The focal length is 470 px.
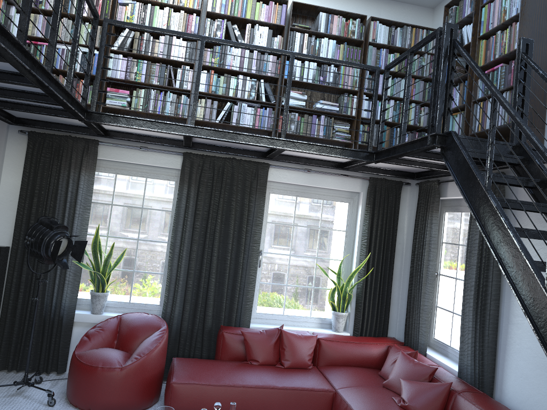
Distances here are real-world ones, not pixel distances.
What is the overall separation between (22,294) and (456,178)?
4.13 meters

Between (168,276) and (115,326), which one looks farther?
(168,276)

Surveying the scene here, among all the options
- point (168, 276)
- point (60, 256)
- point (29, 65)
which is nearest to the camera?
point (29, 65)

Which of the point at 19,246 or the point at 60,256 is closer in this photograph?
the point at 60,256

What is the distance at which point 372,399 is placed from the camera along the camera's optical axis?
3.93 m

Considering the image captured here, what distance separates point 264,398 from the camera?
405 centimetres

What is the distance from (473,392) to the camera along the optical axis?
3703 millimetres

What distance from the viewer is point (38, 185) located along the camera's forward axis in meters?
4.73

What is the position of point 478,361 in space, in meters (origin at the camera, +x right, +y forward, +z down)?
(1.69, 3.90, 1.44)

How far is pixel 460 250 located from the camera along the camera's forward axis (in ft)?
15.7

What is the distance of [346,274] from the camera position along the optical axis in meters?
5.50

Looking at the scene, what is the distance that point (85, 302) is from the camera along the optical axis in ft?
16.3

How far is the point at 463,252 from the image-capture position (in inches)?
186

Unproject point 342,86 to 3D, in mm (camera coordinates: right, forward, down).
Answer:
(752, 5185, -1094)

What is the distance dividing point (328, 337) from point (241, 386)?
1268 millimetres

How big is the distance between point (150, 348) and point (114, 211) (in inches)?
63.4

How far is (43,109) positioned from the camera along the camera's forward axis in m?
4.01

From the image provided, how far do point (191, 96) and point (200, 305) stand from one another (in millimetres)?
2242

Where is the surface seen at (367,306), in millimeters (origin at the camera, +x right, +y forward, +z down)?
(1055, 5296, 1351)

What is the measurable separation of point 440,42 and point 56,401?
14.2 ft

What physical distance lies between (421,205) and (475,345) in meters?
1.65

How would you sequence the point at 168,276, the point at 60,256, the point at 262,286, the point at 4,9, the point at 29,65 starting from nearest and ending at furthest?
the point at 29,65 → the point at 4,9 → the point at 60,256 → the point at 168,276 → the point at 262,286
